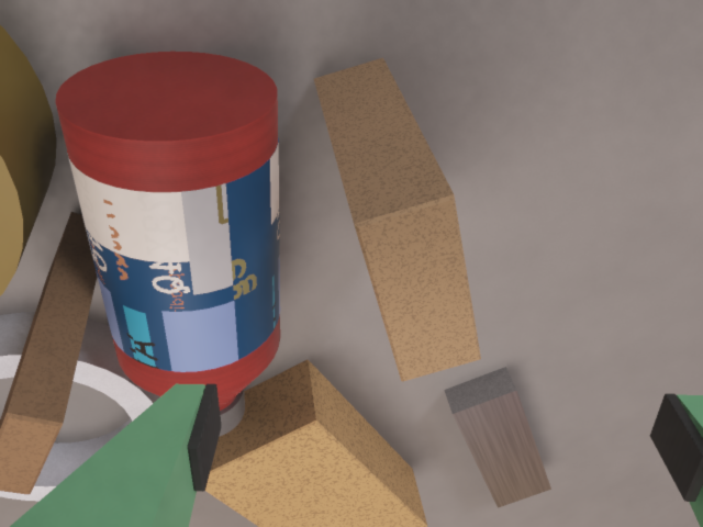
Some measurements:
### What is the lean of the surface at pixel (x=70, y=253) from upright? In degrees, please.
0

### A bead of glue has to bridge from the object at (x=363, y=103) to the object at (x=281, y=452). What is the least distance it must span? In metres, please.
0.082

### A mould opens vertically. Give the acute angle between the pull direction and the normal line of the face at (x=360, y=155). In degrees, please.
90

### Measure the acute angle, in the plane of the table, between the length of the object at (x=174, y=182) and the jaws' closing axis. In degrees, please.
88

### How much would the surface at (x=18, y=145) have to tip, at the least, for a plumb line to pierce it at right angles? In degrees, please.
90

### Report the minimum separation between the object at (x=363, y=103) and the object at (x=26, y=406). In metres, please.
0.089

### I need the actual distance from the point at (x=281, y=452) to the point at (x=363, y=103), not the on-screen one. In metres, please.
0.165

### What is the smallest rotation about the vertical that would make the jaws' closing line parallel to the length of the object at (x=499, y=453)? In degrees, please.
67

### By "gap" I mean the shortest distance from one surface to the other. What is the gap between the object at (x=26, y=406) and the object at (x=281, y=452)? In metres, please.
0.092

